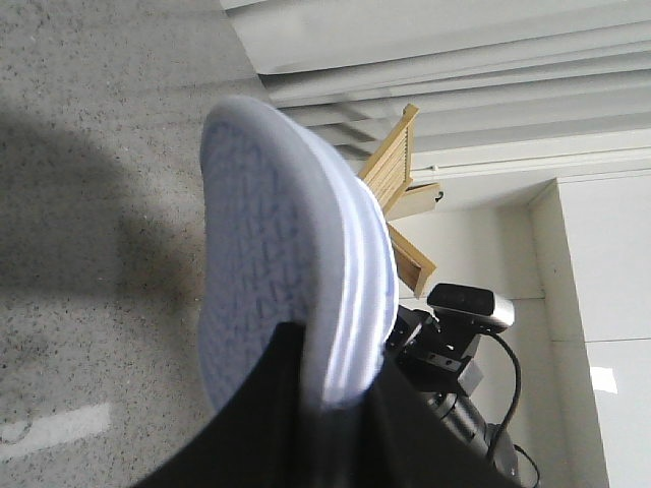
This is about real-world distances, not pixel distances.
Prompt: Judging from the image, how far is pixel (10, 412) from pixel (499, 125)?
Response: 1122 mm

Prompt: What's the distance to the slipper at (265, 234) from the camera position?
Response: 140 mm

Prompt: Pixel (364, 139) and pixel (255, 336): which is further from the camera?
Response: Pixel (364, 139)

